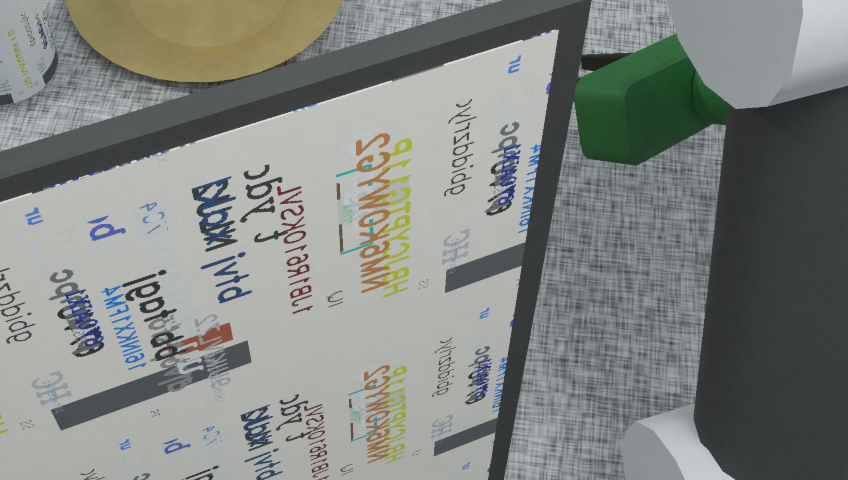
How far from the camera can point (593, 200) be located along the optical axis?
846 millimetres

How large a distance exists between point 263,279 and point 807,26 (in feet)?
0.561

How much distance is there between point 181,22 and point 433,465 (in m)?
0.493

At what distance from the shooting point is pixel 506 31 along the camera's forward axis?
0.328 meters

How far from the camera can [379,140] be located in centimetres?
34.2

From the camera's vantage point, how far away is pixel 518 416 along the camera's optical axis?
756 mm

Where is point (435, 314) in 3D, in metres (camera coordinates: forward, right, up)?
(0.432, 0.004, -0.025)

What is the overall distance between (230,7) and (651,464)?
50.7cm

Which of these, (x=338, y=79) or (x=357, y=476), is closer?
(x=338, y=79)

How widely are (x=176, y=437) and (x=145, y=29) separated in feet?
1.802

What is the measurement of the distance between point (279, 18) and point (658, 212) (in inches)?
12.08

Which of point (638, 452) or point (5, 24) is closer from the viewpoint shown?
point (638, 452)

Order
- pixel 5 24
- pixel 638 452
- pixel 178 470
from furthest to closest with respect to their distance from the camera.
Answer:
pixel 5 24, pixel 638 452, pixel 178 470

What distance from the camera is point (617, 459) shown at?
29.23 inches

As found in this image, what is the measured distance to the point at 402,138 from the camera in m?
0.345

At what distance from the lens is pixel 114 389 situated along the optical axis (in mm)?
386

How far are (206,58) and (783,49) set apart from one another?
0.587m

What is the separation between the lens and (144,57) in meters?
0.891

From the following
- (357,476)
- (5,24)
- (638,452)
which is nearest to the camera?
(357,476)

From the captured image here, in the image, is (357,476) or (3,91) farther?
(3,91)

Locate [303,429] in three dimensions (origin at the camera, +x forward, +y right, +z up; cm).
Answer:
(46.0, -4.3, -6.8)

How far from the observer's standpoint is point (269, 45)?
0.901 metres

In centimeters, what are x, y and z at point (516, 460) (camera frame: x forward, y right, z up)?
(74.1, 5.4, -12.8)
